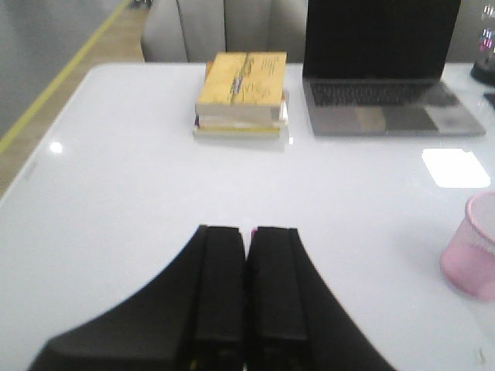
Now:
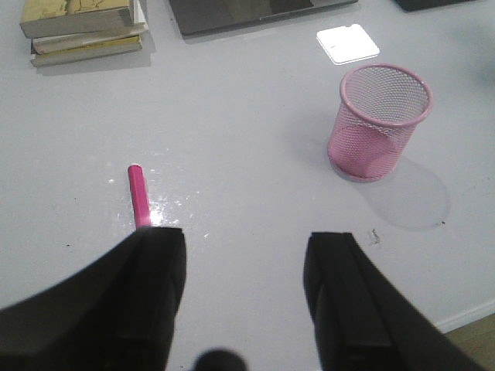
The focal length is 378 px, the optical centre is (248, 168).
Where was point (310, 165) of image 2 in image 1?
[420, 271]
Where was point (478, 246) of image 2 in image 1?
out of view
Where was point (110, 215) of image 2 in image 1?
hidden
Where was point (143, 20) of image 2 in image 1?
[286, 117]
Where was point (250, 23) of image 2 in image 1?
[374, 134]
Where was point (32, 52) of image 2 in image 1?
[195, 124]
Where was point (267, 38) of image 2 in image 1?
[389, 149]
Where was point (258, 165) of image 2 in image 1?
[368, 259]
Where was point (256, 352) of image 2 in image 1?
out of view
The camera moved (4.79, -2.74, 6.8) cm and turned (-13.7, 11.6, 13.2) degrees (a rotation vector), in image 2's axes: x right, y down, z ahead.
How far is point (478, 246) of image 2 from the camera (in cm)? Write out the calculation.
In image 1: out of view, so can't triangulate
Estimated depth ≈ 38.7 cm
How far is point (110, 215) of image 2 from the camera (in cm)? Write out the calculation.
In image 1: hidden, so can't triangulate
Estimated depth ≈ 40.6 cm
